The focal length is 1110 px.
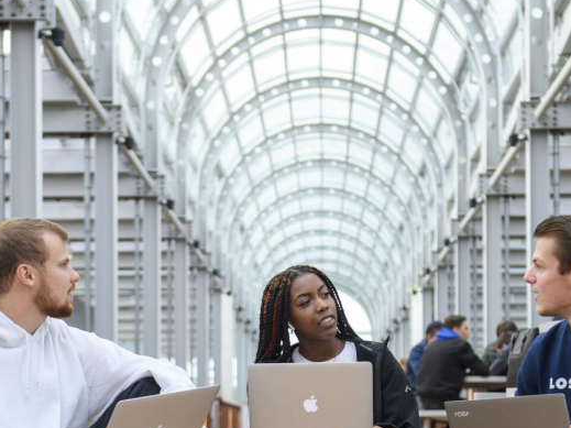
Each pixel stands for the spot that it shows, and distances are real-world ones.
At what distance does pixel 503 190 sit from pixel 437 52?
4.29 metres

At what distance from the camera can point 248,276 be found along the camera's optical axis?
39678mm

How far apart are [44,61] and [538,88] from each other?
619cm

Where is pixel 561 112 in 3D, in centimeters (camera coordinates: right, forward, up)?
(324, 1297, 119)

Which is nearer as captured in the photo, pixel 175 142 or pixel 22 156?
pixel 22 156

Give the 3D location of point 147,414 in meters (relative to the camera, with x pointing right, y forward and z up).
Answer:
(-0.37, 2.94, -0.53)

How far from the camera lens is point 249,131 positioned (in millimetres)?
27417

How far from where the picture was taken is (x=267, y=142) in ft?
89.9

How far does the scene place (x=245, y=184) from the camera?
31948 mm

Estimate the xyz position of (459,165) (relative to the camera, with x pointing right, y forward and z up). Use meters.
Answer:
(3.14, 20.00, 0.87)

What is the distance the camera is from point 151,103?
666 inches

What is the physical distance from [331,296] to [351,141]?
26.3m

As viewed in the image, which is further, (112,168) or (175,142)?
(175,142)

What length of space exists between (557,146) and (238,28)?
28.6 ft

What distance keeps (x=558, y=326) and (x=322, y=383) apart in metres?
0.80

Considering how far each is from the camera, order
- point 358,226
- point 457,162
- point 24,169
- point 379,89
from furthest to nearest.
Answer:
point 358,226 > point 379,89 > point 457,162 > point 24,169

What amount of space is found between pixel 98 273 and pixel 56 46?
3.86m

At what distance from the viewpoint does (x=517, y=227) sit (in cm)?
2409

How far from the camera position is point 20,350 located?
3.11m

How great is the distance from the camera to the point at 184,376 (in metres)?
3.23

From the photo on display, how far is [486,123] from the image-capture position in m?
16.5

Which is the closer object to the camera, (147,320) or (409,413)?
(409,413)

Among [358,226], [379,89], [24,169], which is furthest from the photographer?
[358,226]
